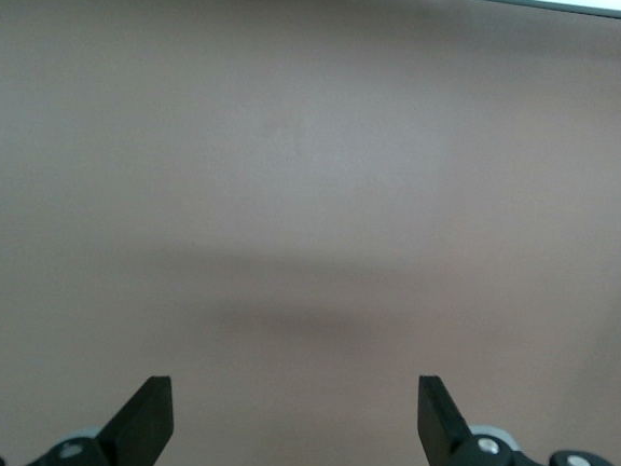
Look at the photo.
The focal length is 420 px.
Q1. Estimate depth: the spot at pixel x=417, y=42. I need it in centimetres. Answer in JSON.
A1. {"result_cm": 54.1}

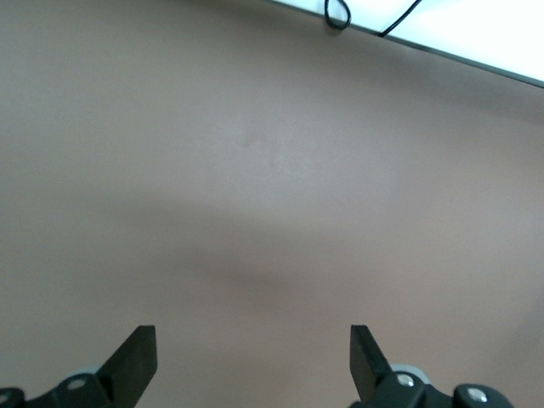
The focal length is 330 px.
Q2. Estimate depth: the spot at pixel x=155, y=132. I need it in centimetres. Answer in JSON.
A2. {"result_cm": 48.2}

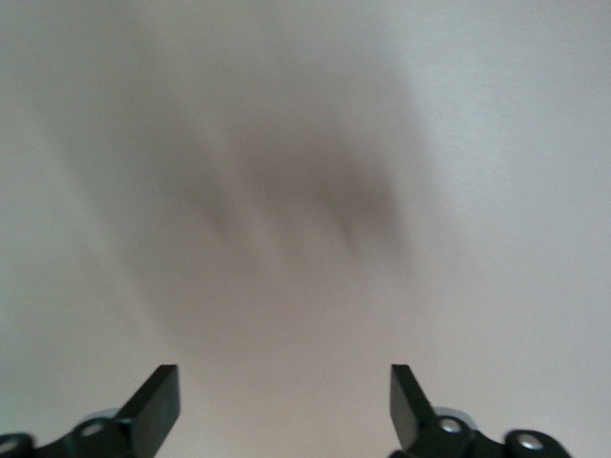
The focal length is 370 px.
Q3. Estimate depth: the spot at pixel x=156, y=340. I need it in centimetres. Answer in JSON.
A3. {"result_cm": 32.7}

